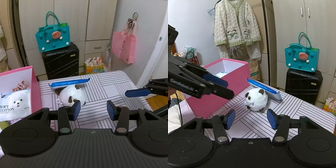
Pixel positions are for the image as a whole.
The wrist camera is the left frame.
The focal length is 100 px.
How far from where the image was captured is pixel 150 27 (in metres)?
0.541

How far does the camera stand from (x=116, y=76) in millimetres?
439

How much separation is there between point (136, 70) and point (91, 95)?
70.1 cm

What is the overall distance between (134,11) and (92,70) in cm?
90.7

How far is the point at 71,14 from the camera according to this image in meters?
0.786

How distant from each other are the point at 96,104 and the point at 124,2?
1117mm

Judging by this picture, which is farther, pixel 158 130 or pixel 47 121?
pixel 47 121

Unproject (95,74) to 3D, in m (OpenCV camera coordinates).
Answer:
(0.053, -0.042, 0.437)

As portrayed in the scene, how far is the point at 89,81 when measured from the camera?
1.337 feet

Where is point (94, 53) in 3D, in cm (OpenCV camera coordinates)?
(14.5, -40.9, 126.0)

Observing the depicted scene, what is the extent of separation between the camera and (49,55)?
31.71 inches

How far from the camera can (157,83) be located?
17.3 centimetres

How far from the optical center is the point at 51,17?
2.412ft

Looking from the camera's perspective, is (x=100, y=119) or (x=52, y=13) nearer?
(x=100, y=119)

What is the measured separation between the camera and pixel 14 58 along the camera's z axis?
96.7 centimetres

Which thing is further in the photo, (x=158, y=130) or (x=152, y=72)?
(x=152, y=72)

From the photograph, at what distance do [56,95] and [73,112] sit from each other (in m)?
0.254
